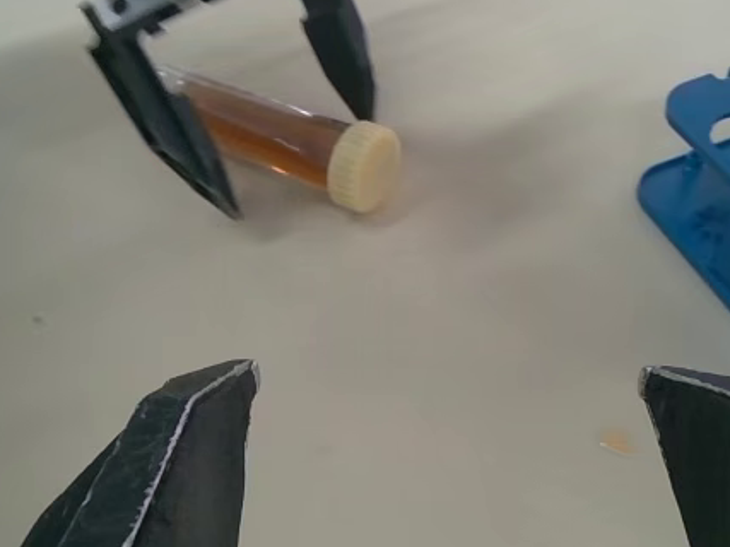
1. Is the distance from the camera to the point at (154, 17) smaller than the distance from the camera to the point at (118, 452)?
nope
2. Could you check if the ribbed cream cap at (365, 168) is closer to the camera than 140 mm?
nope
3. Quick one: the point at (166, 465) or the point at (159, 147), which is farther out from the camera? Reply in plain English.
For the point at (159, 147) versus the point at (166, 465), the deeper object is the point at (159, 147).
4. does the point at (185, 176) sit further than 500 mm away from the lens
nope
